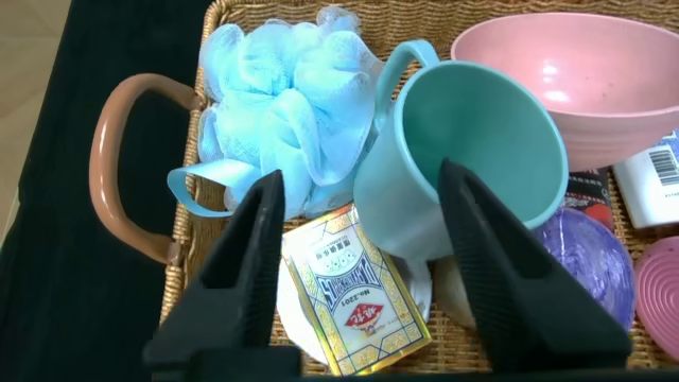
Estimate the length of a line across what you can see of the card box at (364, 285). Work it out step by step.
True size ≈ 6.1 cm
Edge pixels: (307, 314), (396, 270)
Size in pixels = √((396 - 307)² + (314 - 270)²) = 99 px
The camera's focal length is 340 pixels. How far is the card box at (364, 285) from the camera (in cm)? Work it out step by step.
Depth = focal length · true size / size in pixels = 340 · 6.1 / 99 = 20.9 cm
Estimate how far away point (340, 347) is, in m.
0.202
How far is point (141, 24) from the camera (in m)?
0.357
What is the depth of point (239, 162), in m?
0.197
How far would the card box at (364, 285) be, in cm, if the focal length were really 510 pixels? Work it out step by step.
Depth = focal length · true size / size in pixels = 510 · 6.1 / 99 = 31.4 cm
